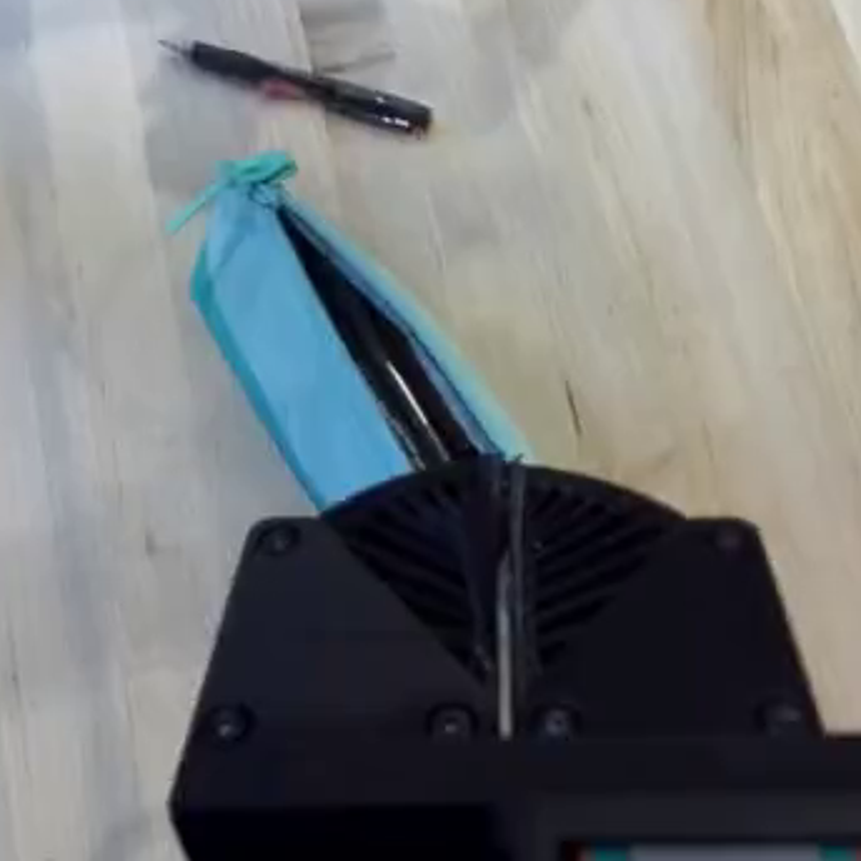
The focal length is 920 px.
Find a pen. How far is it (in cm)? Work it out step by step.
Position in the image: (301, 86)
Endpoints: (165, 46), (431, 125)
Apparent size = √((431 − 165)² + (125 − 46)²) = 277 px
Physical size ≈ 14.6 cm
Depth = focal length × physical size ÷ apparent size = 920 × 14.6 ÷ 277 = 48.5 cm
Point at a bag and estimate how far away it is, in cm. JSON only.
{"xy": [324, 336], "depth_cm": 36.9}
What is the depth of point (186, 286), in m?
0.452
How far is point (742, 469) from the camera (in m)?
0.475
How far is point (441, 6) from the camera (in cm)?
51.9
